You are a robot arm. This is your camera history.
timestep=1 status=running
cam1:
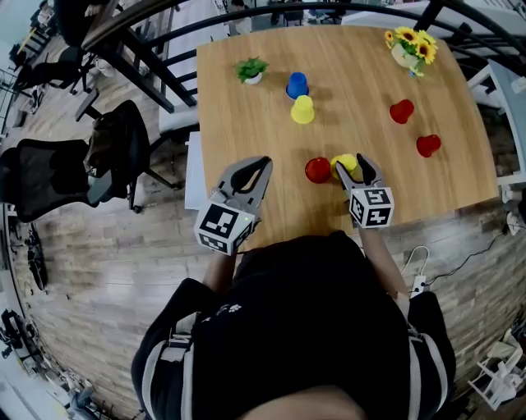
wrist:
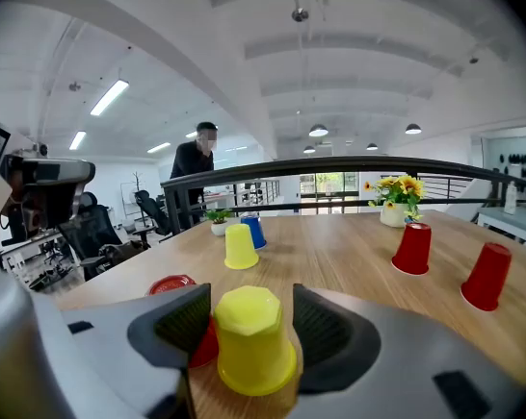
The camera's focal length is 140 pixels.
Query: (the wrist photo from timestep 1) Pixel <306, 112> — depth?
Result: 4.55 m
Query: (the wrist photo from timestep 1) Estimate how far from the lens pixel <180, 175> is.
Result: 1.21 m
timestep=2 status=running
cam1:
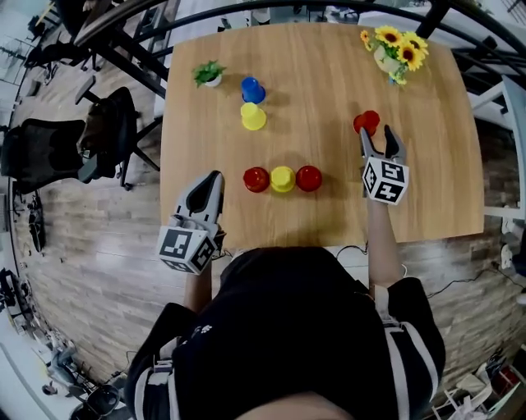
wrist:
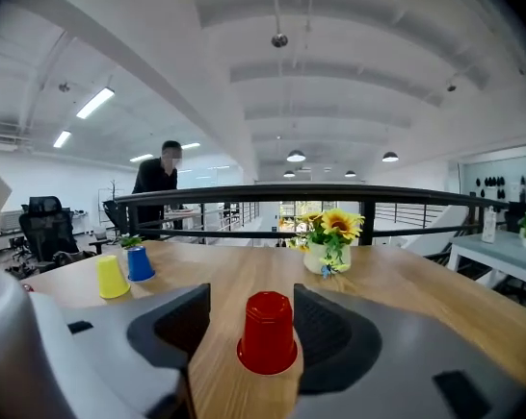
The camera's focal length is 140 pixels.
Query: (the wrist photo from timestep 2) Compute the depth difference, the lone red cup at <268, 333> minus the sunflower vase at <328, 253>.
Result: -0.19 m
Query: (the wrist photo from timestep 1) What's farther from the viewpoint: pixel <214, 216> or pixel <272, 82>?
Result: pixel <272, 82>
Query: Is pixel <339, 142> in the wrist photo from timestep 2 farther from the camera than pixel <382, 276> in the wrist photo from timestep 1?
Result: yes
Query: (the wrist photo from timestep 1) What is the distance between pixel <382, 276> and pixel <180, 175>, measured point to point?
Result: 1.46 m
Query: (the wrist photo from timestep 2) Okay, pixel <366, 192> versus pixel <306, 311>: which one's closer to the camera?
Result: pixel <306, 311>
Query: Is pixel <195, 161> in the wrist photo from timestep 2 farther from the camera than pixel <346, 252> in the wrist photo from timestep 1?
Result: yes
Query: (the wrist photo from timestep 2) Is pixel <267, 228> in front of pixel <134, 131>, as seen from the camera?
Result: no
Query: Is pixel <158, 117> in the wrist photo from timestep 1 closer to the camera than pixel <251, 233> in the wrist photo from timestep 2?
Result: no
